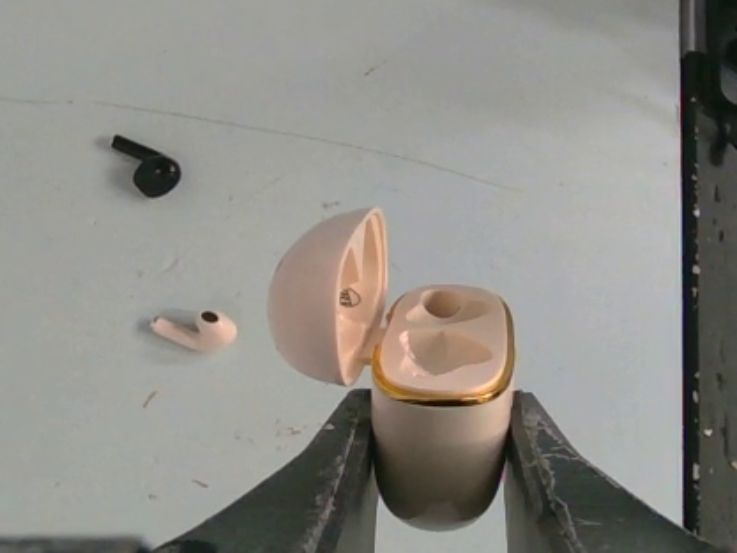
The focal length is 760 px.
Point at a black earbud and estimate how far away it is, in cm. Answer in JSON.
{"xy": [156, 175], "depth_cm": 30.1}
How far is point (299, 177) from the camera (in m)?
0.331
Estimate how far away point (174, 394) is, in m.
0.291
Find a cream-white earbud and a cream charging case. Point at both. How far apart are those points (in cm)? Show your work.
Cream-white earbud: at (209, 338), depth ≈ 29.5 cm
Cream charging case: at (437, 347), depth ≈ 11.9 cm
Gap in the image plane ≈ 9.3 cm
Depth gap = 29.5 − 11.9 = 17.6 cm
Total distance = √(gap in the image plane² + depth gap²) = √(9.3² + 17.6²) = 19.9 cm
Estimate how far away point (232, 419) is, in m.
0.297
